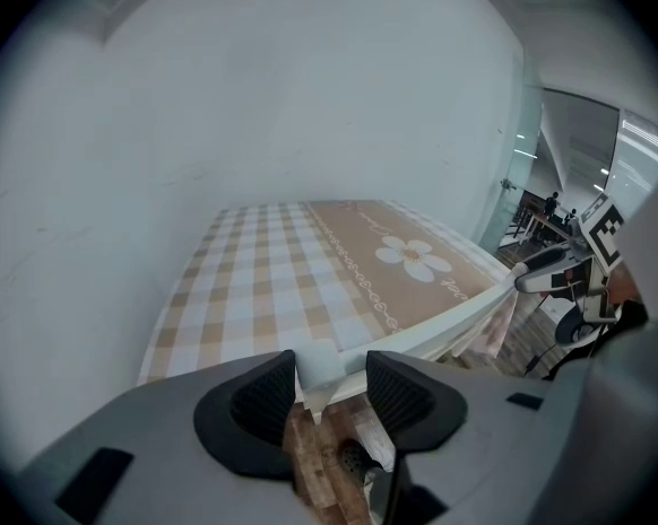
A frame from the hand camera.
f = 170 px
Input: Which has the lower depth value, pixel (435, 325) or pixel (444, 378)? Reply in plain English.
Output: Pixel (444, 378) is closest.
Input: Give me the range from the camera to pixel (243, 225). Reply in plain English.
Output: Depth: 17.4 inches.
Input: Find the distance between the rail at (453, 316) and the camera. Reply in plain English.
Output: It's about 5.4 inches away.
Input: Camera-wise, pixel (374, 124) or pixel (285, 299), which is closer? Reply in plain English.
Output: pixel (285, 299)
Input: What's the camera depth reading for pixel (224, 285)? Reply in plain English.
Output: Looks like 10.0 inches.
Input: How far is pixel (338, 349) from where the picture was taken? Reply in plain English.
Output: I'd say 7.2 inches.
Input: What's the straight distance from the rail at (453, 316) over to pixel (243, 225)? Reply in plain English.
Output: I'd say 19.5 inches.
